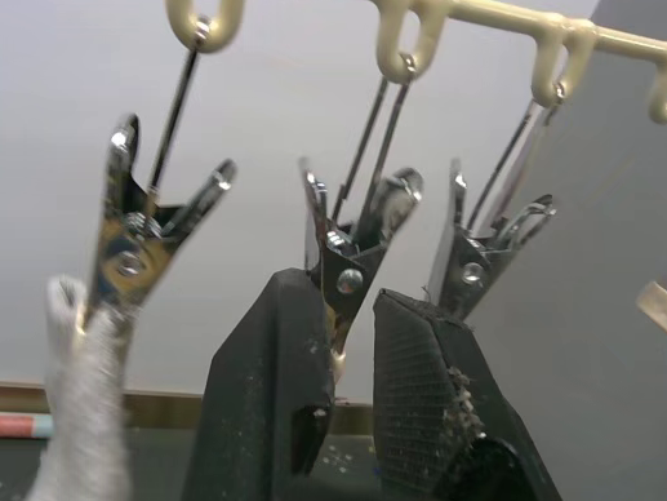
> Estimate the distance from the camera to the spot at pixel [266, 449]. (Unit: millimeters)
61
> How far away from the viewer does the spot at pixel [388, 1] sit? (Unit: millimeters)
165
> quick q: the spot at pixel [381, 326] farther from cam than the spot at pixel [590, 0]? (Y/N)
N.
> How far are the spot at pixel [231, 475] and the spot at pixel [388, 1] from each other? (Unit: millimeters)
152
> From this vantage point, how far off is the spot at pixel [231, 475]? (Unit: millimeters)
59
> Are the camera and the spot at pixel [238, 455] more than 30 mm apart? (Y/N)
Y.
